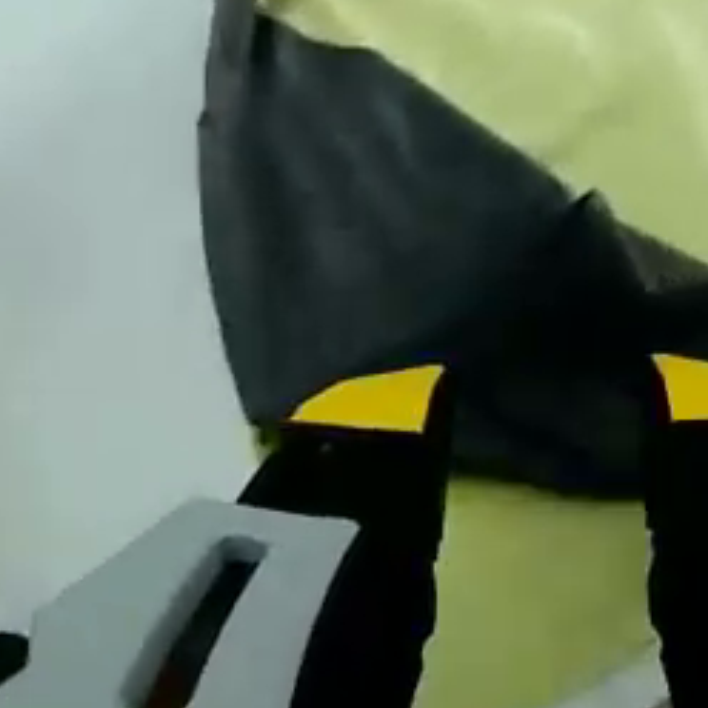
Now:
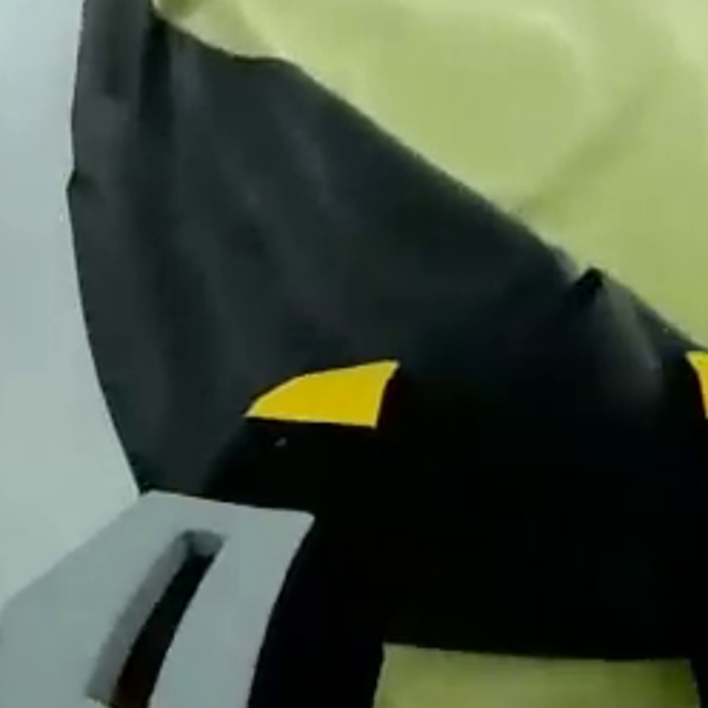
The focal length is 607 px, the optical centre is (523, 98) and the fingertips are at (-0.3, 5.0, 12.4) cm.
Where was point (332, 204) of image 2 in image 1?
[408, 146]
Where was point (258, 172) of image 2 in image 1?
[350, 124]
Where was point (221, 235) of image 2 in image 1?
[319, 165]
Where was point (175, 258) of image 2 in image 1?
[280, 180]
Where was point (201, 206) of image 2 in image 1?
[300, 148]
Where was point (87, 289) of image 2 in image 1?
[204, 197]
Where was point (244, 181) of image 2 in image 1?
[337, 130]
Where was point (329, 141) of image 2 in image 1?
[407, 104]
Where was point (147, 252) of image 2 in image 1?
[252, 178]
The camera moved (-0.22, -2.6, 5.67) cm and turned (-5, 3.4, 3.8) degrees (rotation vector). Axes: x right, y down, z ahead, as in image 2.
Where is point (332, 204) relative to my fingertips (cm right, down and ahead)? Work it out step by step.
Same point in image 1: (408, 146)
Lens distortion: small
Without the rotation = (408, 146) rotated by (5, -3.4, -3.8) degrees = (372, 102)
Disparity in y = 102 − 204 = -102 px
Pixels from centre = 102 − 98 = 4 px
Depth = (focal length × move down − pixels from centre × move ahead) ÷ disparity = (607 × (-2.6) − 4 × 5.67) ÷ (-102) = (-1578.2 − 22.68) ÷ (-102) = -1600.88 ÷ (-102) = 15.7 cm
Right of the camera ≈ -5.2 cm
Down from the camera ≈ 2.9 cm
From the fingertips = (right, down, depth) − fingertips = (-5.2, 2.9, 15.7) − (-0.3, 5.0, 12.4) = (-4.9, -2.1, 3.3) cm
Would closing now pinch that exact spot? no
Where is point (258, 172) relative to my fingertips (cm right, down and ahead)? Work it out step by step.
Same point in image 1: (350, 124)
Lens distortion: large, but it mostly cancels out here
Without the rotation = (350, 124) rotated by (5, -3.4, -3.8) degrees = (311, 84)
Disparity in y = 84 − 172 = -88 px
Pixels from centre = 84 − 98 = -14 px
Depth = (focal length × move down − pixels from centre × move ahead) ÷ disparity = (607 × (-2.6) − (-14) × 5.67) ÷ (-88) = (-1578.2 − (-79.38)) ÷ (-88) = -1498.82 ÷ (-88) = 17.0 cm
Right of the camera ≈ -8.0 cm
Down from the camera ≈ 2.2 cm
From the fingertips = (right, down, depth) − fingertips = (-8.0, 2.2, 17.0) − (-0.3, 5.0, 12.4) = (-7.7, -2.8, 4.6) cm
Would closing now pinch that exact spot? no
